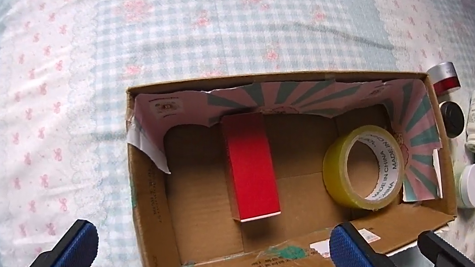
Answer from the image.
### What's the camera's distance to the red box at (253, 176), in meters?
0.261 m or so.

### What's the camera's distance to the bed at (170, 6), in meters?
0.332 m or so.

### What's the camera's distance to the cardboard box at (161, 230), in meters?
0.236 m or so.

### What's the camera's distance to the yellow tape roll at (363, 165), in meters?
0.309 m or so.

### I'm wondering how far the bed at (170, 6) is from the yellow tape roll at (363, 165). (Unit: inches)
My estimate is 12.7 in.

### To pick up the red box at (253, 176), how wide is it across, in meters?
Best guess: 0.044 m.

